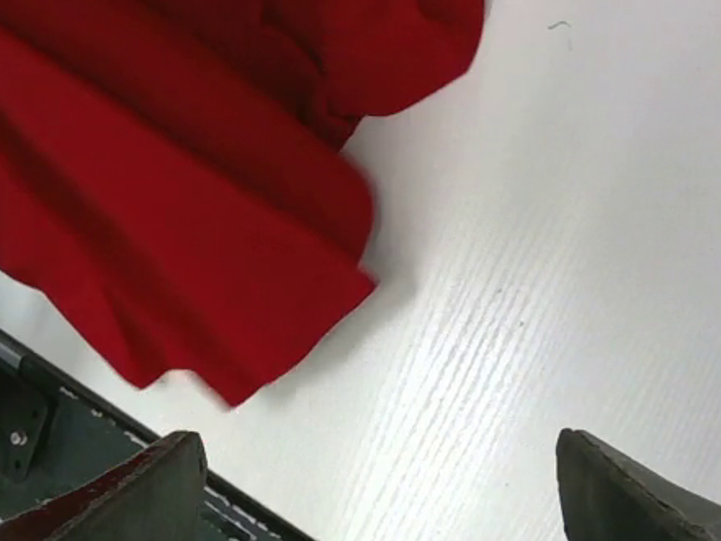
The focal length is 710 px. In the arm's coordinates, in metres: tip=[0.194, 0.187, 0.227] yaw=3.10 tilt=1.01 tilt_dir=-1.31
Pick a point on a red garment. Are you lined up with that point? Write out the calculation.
Red garment: pixel (144, 98)
Spot straight below the gripper: (573, 419)
Gap right in the image ~ -0.201 m
Gap up in the image ~ 0.168 m
Image right, in the arm's axes = (cos(yaw), sin(yaw)) = (cos(3.10), sin(3.10)) = (-0.999, 0.042)
Image up, in the arm's axes = (-sin(yaw), cos(yaw)) = (-0.042, -0.999)
Move = gap right * image right + gap up * image up = -0.201 * (-0.999, 0.042) + 0.168 * (-0.042, -0.999) = (0.194, -0.176) m
Goal = tip + move = (0.194, 0.187) + (0.194, -0.176) = (0.388, 0.011) m
Distance to move = sqrt(0.194**2 + (-0.176)**2) = 0.262 m
Lined up (within 0.02 m)? 0.262 >= 0.02, so no
